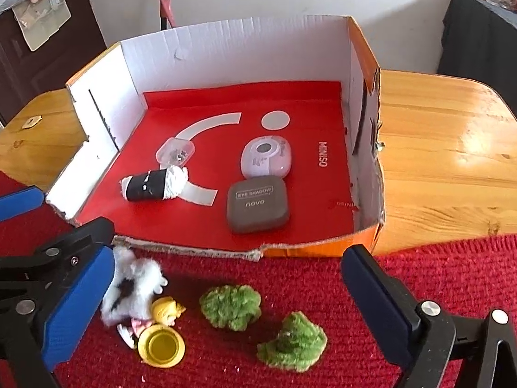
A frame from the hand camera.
A rope from the camera is just long enough to reach the pink round compact. Would it reach the green plush toy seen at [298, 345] too?
(a) yes (b) no
-> a
If y coordinates were measured upward from the bottom edge of the photo, which of the pink round compact or the green plush toy would have the larger y?
(a) the green plush toy (b) the pink round compact
-> b
If the green plush toy and the pink round compact were lined up directly in front of the lens without changing how far each is from it, which would stay fully visible, the pink round compact or the green plush toy?
(a) the pink round compact (b) the green plush toy
-> b
Tearing strips off a print of this image starting at its bottom, which of the pink round compact or the green plush toy is torn away first?
(a) the pink round compact (b) the green plush toy
-> b
